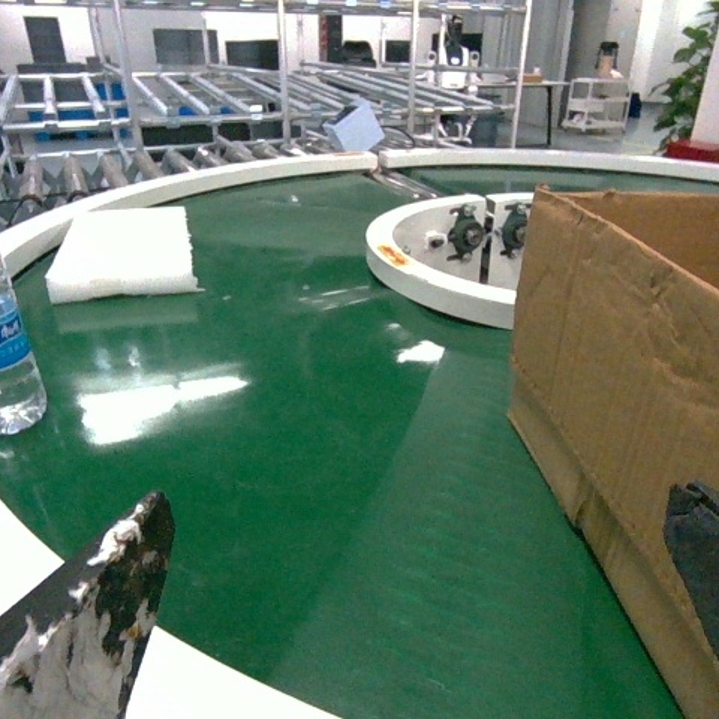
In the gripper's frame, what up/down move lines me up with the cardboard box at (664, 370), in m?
Down: 0.077 m.
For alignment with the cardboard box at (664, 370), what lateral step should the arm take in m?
Right: 0.131 m.
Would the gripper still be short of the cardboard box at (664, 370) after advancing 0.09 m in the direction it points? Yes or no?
Yes.
